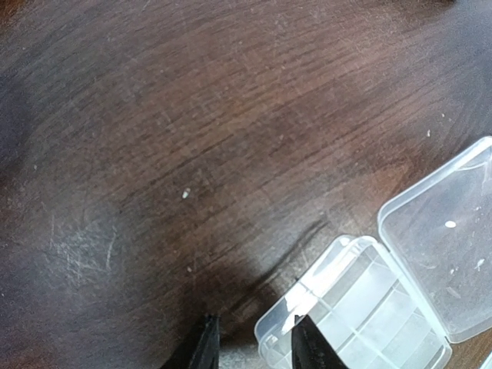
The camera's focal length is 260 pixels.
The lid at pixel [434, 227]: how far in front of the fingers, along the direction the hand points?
Along where the gripper points, the separation between its tips and the lid at pixel [434, 227] is 0.041 meters.
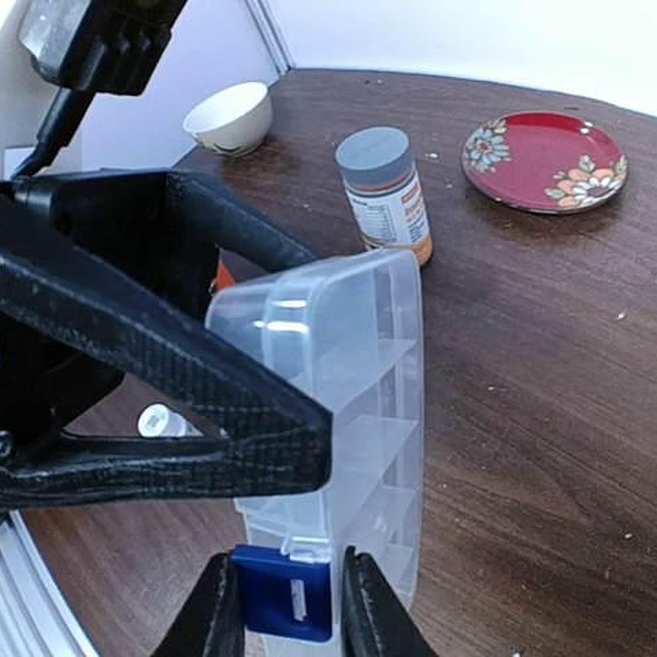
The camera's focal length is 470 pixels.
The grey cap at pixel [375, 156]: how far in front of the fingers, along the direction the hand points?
Along where the gripper points, the separation between its tips and the grey cap at pixel [375, 156] is 0.246 meters.
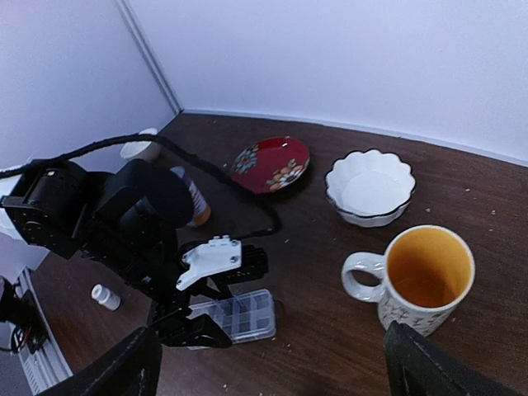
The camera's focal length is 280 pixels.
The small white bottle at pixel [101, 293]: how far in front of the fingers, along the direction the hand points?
Along where the gripper points, the separation between its tips and the small white bottle at pixel [101, 293] is 0.233 meters.
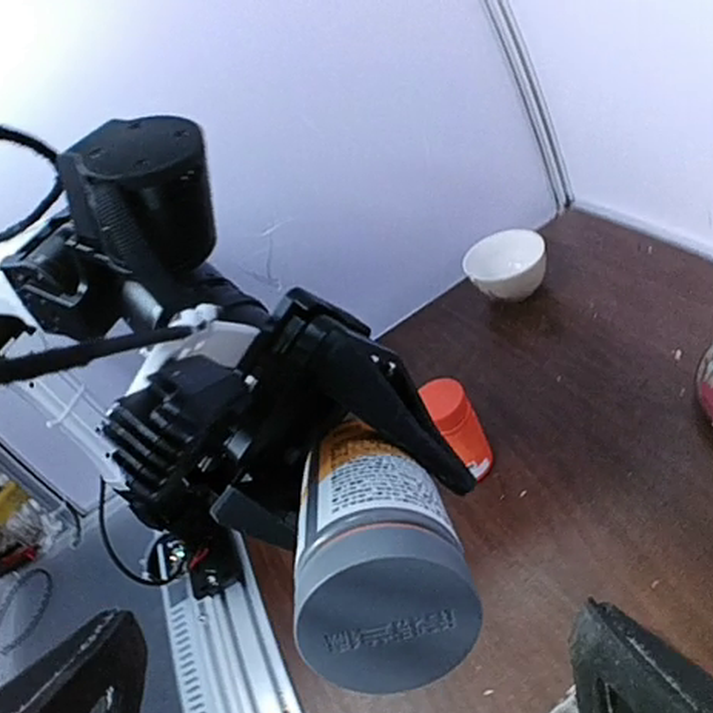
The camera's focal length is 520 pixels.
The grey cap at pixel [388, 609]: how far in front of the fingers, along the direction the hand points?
Along where the gripper points, the separation between its tips and the grey cap at pixel [388, 609] is 0.026 meters.
